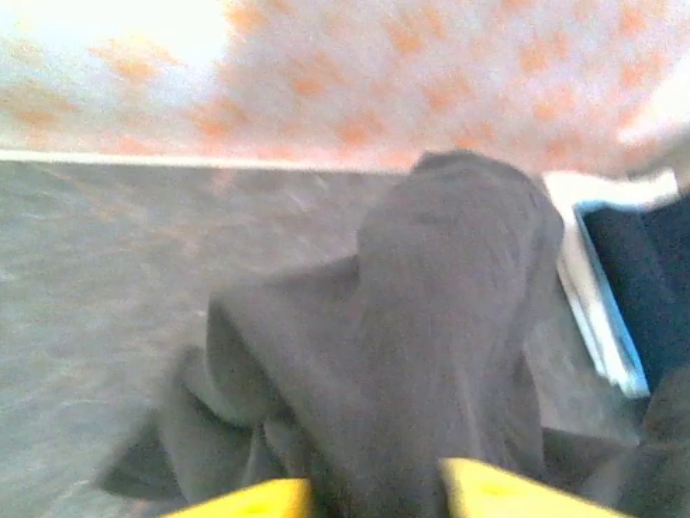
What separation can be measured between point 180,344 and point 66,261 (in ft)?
0.352

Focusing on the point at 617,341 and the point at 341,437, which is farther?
the point at 617,341

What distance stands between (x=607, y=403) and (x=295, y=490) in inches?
22.67

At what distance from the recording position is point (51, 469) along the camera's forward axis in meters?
0.363

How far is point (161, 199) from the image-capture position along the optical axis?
0.485 metres

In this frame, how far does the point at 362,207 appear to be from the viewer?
1.855ft

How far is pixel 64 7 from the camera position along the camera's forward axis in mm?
377

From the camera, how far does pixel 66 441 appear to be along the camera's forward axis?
37.3 centimetres

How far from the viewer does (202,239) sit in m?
0.481

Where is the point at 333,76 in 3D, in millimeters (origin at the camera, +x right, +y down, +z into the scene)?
(-10, -158, 489)

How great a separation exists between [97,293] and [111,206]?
79mm

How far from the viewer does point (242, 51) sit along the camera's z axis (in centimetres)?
44.2

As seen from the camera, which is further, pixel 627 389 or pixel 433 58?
pixel 627 389

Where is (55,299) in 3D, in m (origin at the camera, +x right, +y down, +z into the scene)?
(-0.214, 0.030, 0.414)

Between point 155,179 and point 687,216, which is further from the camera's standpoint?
point 687,216

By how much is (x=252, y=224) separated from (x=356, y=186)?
126 millimetres

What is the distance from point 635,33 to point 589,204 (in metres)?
0.168

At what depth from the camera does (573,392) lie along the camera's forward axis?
558mm

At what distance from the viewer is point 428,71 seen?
51.2 centimetres

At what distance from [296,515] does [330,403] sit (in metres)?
0.034

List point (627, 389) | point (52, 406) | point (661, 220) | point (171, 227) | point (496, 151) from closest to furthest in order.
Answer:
point (52, 406) < point (171, 227) < point (627, 389) < point (661, 220) < point (496, 151)

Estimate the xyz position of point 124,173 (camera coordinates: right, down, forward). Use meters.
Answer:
(-0.189, -0.073, 0.484)

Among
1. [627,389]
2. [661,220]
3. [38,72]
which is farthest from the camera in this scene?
[661,220]
